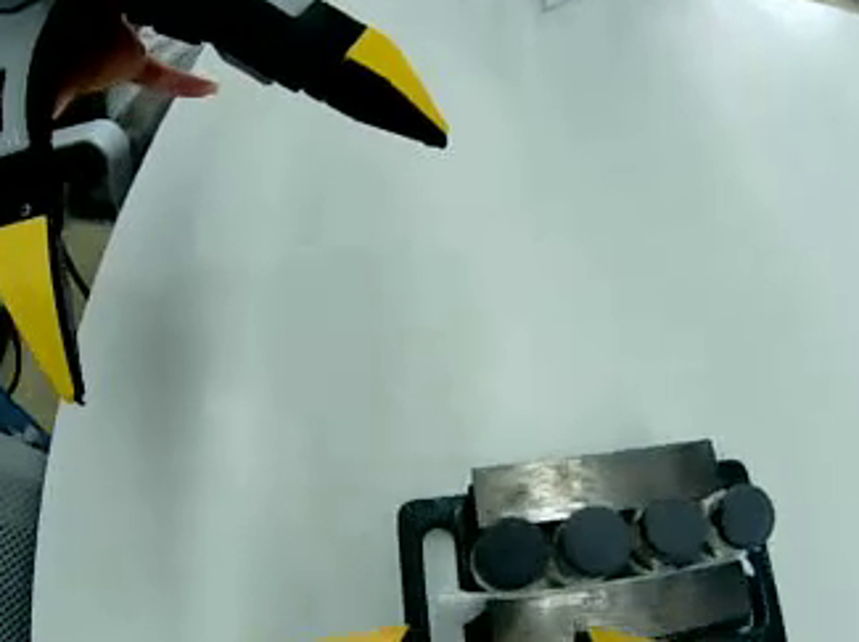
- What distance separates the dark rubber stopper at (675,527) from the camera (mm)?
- roughly 138 millimetres
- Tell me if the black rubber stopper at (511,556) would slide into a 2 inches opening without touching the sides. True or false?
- true
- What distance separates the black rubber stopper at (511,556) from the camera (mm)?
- roughly 136 millimetres
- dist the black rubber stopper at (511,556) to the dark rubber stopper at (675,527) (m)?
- roughly 0.044 metres
